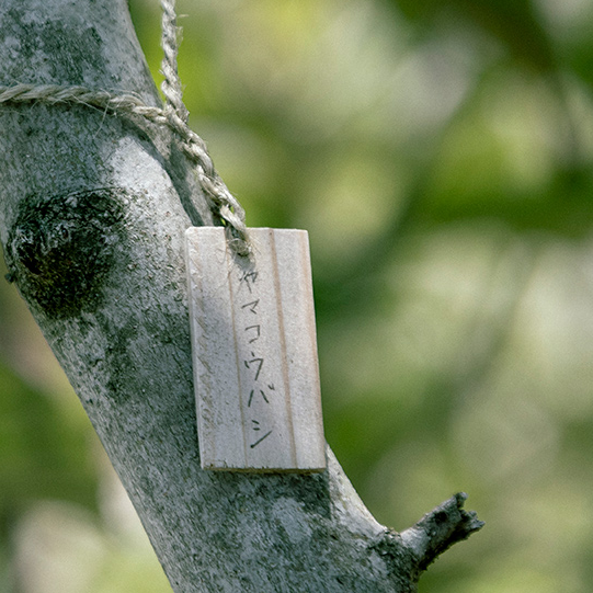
The breadth of the wooden name tag is about 2.8 centimetres.
The maximum extent of the wooden name tag is roughly 5.5 centimetres.
The physical width of the small broken twig stub comes out to 0.9 centimetres.
Measured end to end, the small broken twig stub is approximately 2.4 centimetres.
